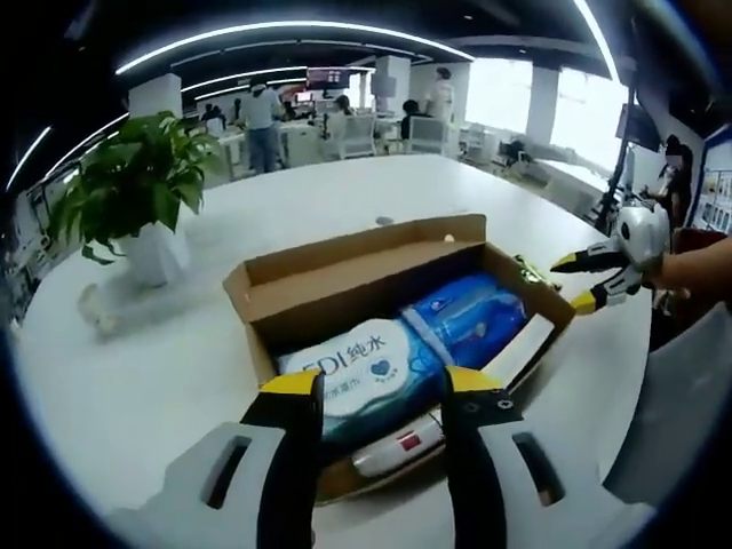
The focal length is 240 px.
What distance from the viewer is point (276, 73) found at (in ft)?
14.194

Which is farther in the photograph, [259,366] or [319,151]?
[319,151]

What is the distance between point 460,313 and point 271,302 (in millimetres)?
189

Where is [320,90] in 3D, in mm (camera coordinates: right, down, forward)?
(-768, -2409, 2665)

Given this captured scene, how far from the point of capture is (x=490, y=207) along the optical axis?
2.026ft

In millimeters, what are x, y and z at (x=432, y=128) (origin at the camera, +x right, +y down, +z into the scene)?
(710, -1710, 2646)

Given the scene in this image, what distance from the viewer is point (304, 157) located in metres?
2.768

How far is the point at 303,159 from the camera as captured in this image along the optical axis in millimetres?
2774

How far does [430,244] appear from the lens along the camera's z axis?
1.259ft

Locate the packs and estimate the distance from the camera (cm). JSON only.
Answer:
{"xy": [412, 355], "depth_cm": 19.7}

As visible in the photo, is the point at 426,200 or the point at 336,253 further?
the point at 426,200

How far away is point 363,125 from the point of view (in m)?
2.586

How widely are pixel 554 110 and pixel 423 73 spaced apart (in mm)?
3670

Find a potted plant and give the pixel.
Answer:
[132,195]

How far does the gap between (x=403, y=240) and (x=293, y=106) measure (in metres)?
5.750

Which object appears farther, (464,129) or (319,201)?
(464,129)

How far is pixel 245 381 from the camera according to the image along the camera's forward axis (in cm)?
22.0

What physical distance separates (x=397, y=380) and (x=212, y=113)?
6.280 meters

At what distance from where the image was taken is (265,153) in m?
2.278
